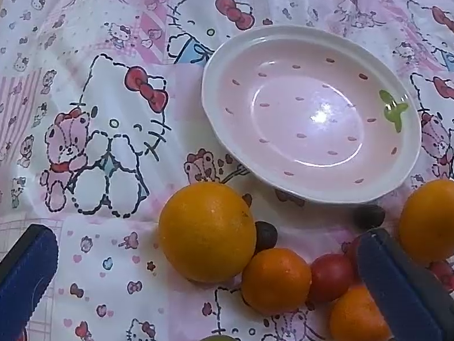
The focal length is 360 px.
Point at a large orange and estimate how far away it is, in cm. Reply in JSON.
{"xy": [208, 232], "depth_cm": 18.7}
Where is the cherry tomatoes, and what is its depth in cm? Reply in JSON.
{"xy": [331, 277], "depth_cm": 20.1}
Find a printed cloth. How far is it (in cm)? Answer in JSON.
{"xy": [101, 35], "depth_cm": 30.4}
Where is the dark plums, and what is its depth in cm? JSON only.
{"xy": [265, 235], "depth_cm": 22.7}
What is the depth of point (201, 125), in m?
0.280
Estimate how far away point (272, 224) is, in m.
0.242
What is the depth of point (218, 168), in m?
0.260
